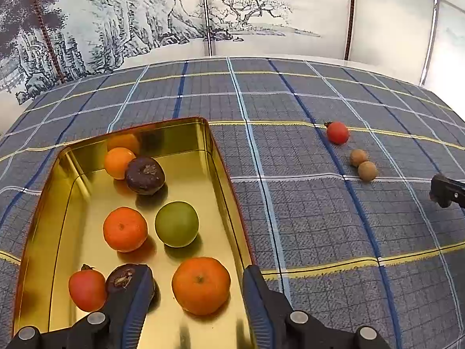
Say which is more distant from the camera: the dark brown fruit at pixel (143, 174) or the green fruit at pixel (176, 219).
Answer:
The dark brown fruit.
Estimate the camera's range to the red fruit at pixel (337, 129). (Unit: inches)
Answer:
10.6 in, roughly.
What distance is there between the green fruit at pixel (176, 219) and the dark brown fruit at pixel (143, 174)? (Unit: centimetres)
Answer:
Looks like 7.3 cm.
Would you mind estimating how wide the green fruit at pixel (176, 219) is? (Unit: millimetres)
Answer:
The green fruit at pixel (176, 219): about 35 mm.
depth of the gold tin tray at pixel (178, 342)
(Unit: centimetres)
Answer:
The depth is 16.3 cm.
